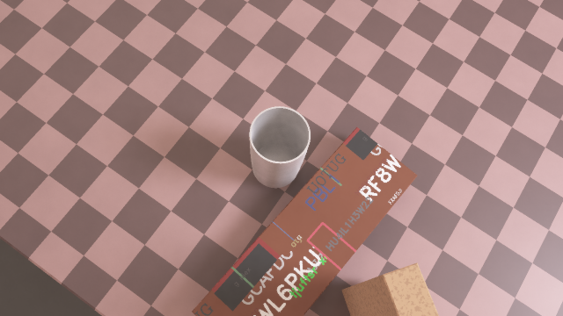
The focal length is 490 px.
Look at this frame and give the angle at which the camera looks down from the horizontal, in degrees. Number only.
71
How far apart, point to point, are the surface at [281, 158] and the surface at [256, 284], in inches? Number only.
5.0
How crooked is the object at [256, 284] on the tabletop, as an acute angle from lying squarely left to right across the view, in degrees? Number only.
49
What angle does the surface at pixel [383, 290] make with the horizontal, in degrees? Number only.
89
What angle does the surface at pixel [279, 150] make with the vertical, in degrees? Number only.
90
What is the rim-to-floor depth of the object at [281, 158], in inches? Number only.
3.2
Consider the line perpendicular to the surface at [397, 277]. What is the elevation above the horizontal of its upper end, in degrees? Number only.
90
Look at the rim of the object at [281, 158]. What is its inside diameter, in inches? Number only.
1.9
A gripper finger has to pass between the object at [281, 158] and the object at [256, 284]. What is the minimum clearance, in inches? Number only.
0.5
